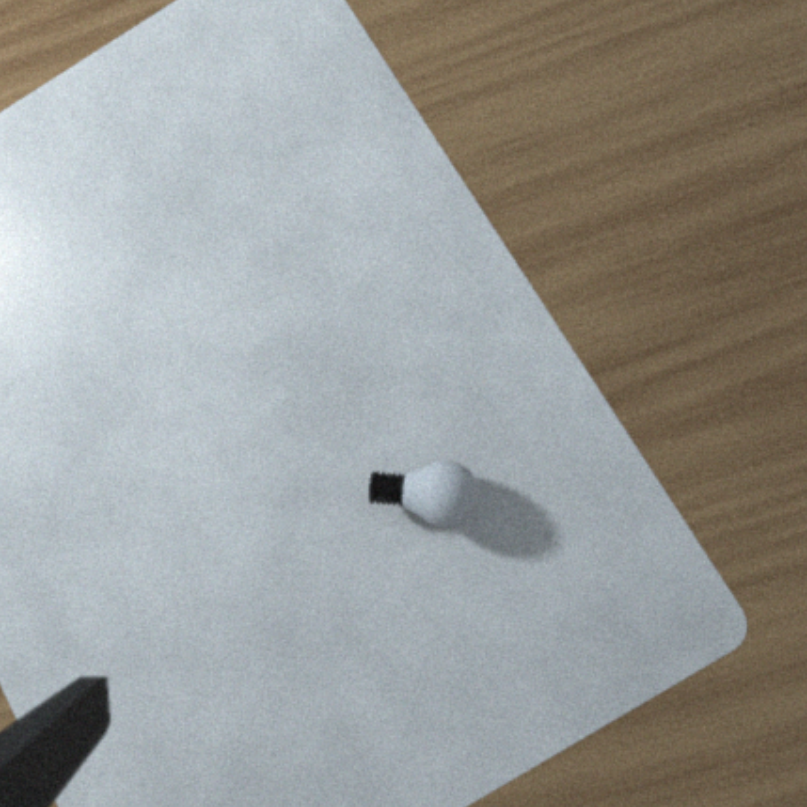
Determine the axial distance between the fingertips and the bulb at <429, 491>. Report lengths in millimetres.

I'd say 178 mm.

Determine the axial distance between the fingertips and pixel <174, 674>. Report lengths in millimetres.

I'd say 188 mm.

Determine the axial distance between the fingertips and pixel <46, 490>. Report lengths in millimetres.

I'd say 212 mm.

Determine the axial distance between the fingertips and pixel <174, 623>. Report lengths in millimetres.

I'd say 194 mm.

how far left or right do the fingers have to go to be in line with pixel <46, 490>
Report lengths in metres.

From here, 0.181 m left.

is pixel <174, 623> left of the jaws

Yes

